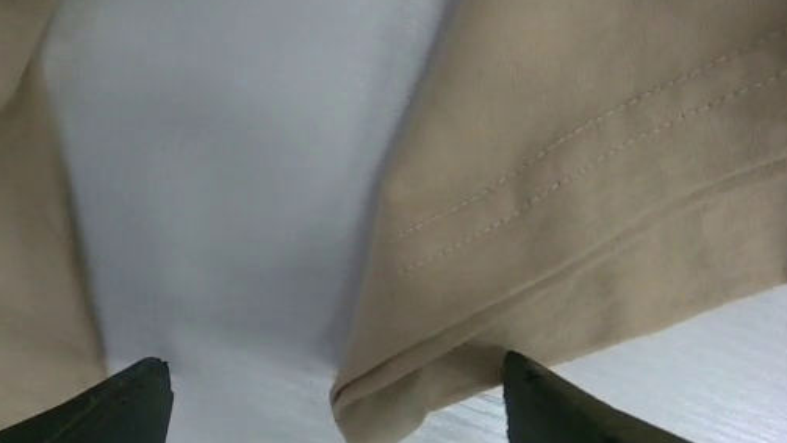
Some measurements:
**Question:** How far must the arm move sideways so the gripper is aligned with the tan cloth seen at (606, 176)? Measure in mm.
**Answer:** Right 57 millimeters

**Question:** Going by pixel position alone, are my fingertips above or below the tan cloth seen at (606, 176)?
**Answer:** Below

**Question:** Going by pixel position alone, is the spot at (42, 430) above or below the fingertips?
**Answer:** Below

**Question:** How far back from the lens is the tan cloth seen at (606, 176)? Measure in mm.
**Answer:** Approximately 127 millimeters

